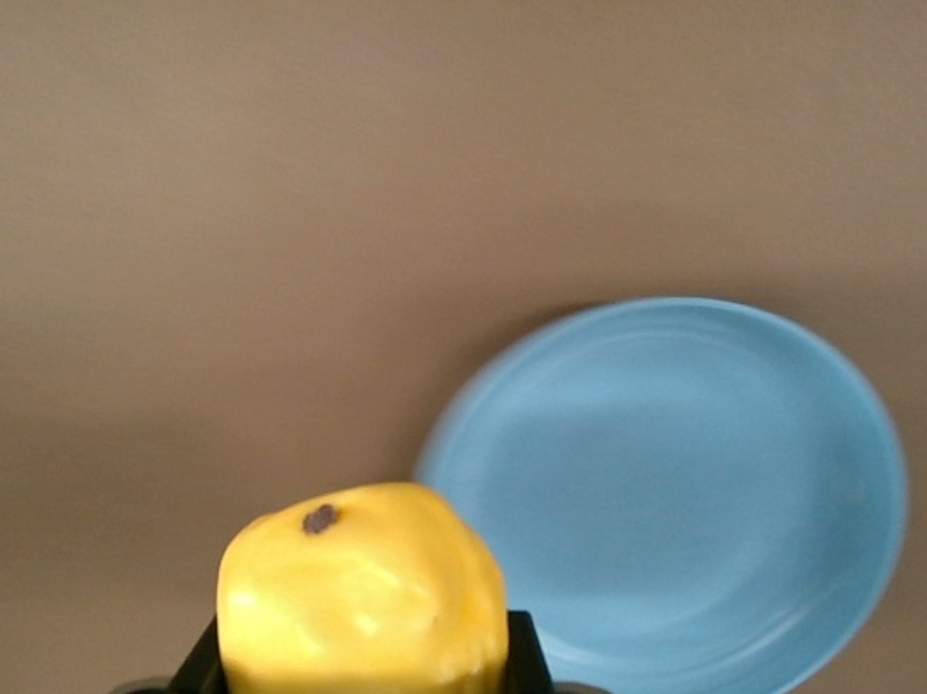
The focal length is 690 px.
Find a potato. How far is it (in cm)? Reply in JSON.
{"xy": [362, 646], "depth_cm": 11.7}
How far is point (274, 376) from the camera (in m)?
0.287
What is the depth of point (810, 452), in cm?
28.1
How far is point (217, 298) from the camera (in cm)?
27.9
